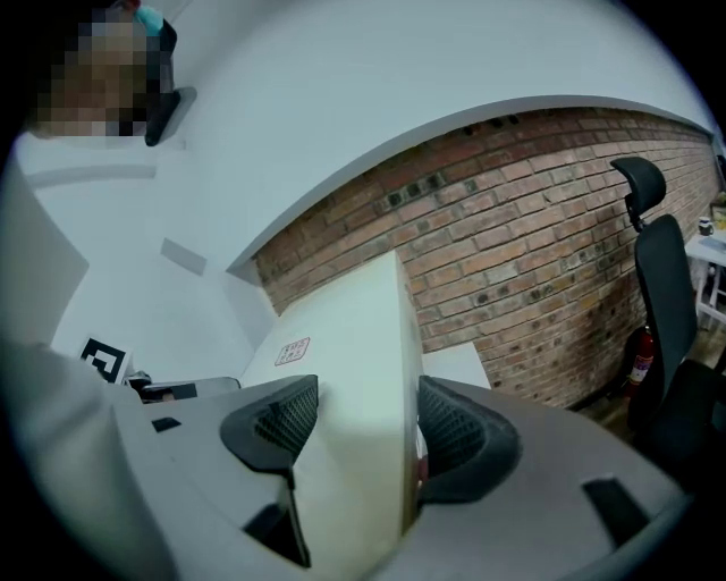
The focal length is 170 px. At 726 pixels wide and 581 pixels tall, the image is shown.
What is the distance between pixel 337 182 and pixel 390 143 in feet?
0.64

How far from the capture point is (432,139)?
0.44m

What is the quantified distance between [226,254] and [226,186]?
0.953 feet

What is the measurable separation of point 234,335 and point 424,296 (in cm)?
81.7

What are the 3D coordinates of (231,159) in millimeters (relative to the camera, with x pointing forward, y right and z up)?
(481, -534, 520)

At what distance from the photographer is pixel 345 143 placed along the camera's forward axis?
38.2 cm

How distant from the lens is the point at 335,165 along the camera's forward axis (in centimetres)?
40.8

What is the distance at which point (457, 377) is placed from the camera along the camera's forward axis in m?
0.48

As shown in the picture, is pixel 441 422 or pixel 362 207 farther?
pixel 362 207

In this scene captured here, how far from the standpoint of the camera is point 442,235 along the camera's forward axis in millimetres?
525

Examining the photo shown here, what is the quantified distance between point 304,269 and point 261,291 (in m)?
0.31

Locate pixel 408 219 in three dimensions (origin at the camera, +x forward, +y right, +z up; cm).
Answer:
(54.4, 14.5, 23.5)

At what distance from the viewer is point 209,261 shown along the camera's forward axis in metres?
0.63

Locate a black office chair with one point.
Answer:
(669,296)

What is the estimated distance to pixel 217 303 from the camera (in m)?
0.62

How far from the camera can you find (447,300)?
0.57 m

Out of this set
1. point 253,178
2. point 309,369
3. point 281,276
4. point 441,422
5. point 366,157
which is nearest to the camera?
point 441,422

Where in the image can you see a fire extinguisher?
(643, 355)

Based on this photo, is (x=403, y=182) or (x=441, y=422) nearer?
(x=441, y=422)
